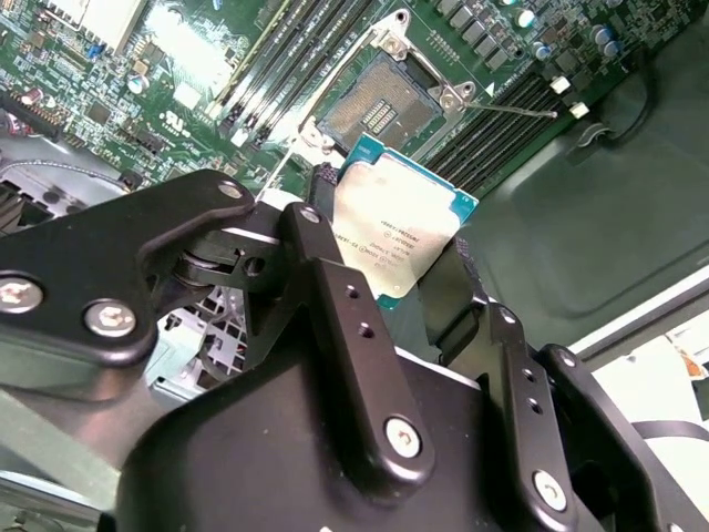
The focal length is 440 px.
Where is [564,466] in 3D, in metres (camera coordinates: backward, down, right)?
(-0.079, 0.037, 0.038)

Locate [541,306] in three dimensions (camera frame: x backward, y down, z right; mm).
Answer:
(-209, 21, 90)

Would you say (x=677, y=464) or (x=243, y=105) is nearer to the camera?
(x=243, y=105)

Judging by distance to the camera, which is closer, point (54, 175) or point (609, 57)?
point (609, 57)

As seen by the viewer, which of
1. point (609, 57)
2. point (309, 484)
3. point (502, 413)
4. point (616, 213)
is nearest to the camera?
point (309, 484)

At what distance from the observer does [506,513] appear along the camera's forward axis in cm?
7.0

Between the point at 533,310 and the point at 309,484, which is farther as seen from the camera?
the point at 533,310

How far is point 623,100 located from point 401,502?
0.869ft

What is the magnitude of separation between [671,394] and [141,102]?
43.1 cm

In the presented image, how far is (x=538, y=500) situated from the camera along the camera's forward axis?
0.068m

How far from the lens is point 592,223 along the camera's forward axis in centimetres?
21.7

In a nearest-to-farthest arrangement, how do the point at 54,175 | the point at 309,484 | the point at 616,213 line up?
1. the point at 309,484
2. the point at 616,213
3. the point at 54,175

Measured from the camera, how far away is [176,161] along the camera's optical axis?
0.941 feet

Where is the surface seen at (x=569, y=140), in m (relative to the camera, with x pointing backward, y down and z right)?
(-0.265, -0.074, 0.132)

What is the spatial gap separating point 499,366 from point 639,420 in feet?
0.958

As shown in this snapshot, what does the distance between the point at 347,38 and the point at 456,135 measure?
86 mm

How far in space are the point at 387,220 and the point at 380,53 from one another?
143 millimetres

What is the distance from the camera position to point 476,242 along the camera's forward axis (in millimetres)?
280

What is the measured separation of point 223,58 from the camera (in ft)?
0.818

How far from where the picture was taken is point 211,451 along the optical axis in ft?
0.186

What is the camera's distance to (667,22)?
23.3cm

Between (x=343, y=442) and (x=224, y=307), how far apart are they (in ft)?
0.993

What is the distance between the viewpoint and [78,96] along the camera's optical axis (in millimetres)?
262
